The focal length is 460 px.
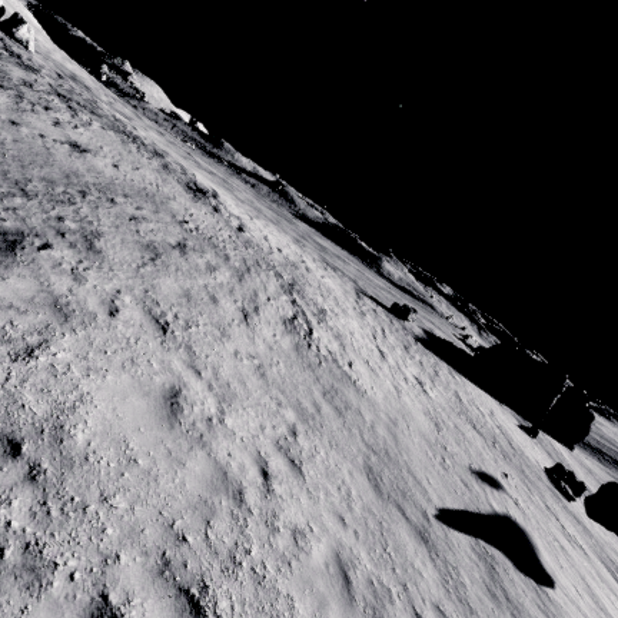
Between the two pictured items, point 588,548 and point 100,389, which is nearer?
point 100,389

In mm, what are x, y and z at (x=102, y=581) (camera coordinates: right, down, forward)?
(-2186, 2958, 5129)

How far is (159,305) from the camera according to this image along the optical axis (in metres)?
10.8

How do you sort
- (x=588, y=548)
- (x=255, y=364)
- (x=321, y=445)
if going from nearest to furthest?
(x=321, y=445)
(x=255, y=364)
(x=588, y=548)

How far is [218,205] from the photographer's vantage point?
25.3m

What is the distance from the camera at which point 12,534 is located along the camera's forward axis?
197 inches

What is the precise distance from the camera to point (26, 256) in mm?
8922

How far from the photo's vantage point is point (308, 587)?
22.6 feet

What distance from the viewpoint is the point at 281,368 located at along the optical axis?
13.0m

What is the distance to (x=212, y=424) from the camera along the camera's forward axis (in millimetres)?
8664

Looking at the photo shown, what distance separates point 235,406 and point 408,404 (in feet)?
37.3

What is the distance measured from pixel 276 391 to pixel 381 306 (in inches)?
1048

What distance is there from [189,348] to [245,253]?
9.78 m

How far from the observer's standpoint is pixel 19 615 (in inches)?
175

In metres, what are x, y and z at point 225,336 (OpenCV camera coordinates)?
(-2.05, 0.76, 12.07)

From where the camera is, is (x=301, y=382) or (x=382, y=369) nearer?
(x=301, y=382)

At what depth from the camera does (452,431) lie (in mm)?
21073

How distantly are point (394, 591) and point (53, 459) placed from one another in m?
6.24

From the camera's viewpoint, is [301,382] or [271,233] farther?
[271,233]

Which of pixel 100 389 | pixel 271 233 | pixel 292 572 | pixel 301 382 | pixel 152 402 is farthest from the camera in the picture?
pixel 271 233

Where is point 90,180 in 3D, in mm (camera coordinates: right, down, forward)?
(-6151, -3629, 14291)

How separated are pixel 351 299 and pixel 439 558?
67.9ft

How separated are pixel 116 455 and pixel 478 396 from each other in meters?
33.6
